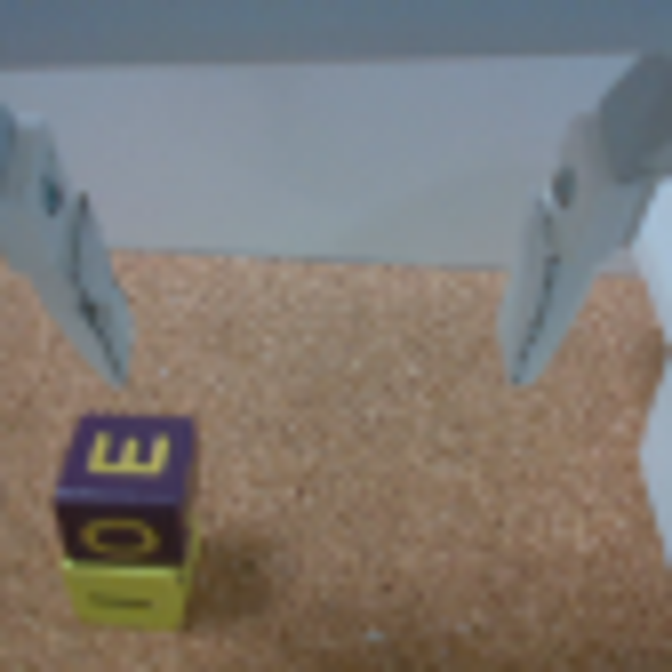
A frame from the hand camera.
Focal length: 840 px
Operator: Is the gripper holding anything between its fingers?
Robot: No, there is nothing between its fingers.
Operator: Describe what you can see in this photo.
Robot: Two gray gripper fingers reach in from the left and right, held open over a speckled brown surface. Below the left finger, a purple block with yellow letters is stacked on a yellow-green block. A pale gray panel stands behind, and part of a white object shows at the right edge.
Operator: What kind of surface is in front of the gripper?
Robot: A speckled brown, cork-like surface
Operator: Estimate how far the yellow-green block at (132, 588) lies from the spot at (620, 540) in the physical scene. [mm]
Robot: About 175 mm apart.
